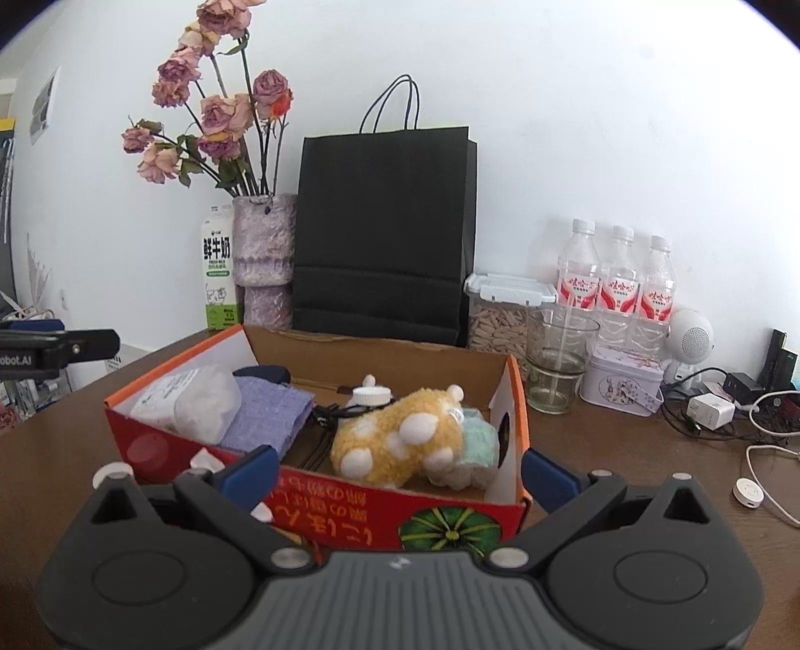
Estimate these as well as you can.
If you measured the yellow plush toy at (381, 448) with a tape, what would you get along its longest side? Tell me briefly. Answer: Around 9.5 cm, longest side.
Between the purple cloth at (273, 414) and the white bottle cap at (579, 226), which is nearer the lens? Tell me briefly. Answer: The purple cloth is nearer the lens.
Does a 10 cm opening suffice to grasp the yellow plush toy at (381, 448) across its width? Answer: Yes.
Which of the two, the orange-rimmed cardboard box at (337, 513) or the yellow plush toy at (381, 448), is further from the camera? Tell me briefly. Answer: The yellow plush toy is farther.
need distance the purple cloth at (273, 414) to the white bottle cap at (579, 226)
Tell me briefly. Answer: About 44.7 cm.
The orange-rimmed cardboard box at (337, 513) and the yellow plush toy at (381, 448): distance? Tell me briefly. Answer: The distance is about 5.8 cm.
